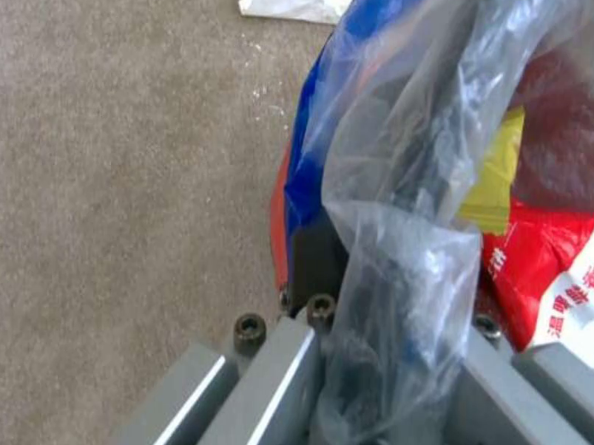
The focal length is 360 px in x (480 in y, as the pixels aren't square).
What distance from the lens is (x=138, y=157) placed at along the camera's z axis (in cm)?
37.7

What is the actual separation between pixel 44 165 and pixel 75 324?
0.398 feet

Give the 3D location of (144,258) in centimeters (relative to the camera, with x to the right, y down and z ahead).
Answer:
(-15.5, 2.7, 37.1)

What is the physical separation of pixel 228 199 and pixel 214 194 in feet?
0.05

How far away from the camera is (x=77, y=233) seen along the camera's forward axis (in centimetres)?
35.7

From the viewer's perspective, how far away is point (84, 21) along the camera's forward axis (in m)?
0.38

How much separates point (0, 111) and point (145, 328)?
21.1 centimetres

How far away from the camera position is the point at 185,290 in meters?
0.38

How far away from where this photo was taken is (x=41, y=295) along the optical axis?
1.134ft

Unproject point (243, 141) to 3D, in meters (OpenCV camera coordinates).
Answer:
(-0.060, -0.068, 0.404)

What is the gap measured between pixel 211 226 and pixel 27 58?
0.723ft

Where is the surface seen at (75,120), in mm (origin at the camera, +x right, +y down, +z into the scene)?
(-224, -78, 367)

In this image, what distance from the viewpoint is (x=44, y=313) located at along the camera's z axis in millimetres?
345

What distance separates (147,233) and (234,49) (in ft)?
0.60

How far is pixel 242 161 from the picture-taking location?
0.40 m

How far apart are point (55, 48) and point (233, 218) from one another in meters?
0.22

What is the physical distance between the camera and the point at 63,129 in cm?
36.4

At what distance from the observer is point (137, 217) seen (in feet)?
1.22
